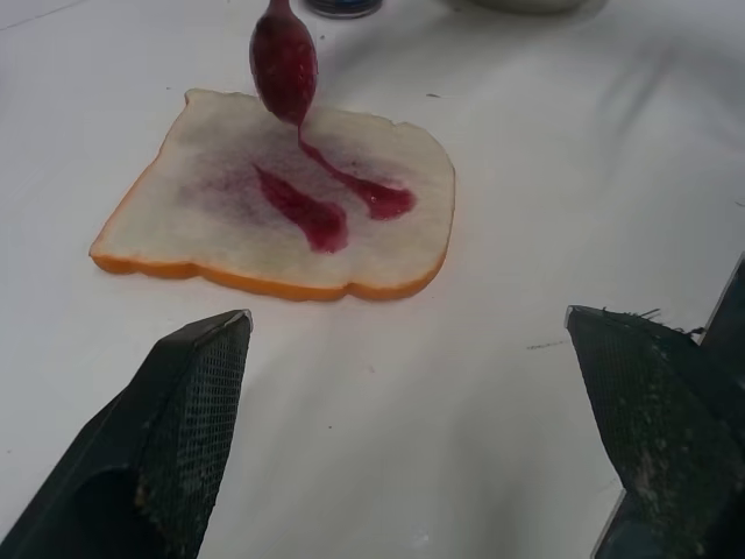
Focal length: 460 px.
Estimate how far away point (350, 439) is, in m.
0.140
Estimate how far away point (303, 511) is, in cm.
12.8
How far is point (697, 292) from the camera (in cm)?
17.6
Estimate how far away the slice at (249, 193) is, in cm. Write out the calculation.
Real size ≈ 12.7 cm
Edge pixels: (140, 177), (450, 224)
Apparent size = √((450 - 140)² + (224 - 177)²) = 314 px
Distance = focal length · real size / apparent size = 460 · 12.7 / 314 = 18.6 cm
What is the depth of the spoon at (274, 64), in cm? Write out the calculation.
Real size ≈ 2.4 cm
Edge pixels: (250, 64), (316, 64)
Apparent size = 316 - 250 = 66 px
Distance = focal length · real size / apparent size = 460 · 2.4 / 66 = 16.7 cm
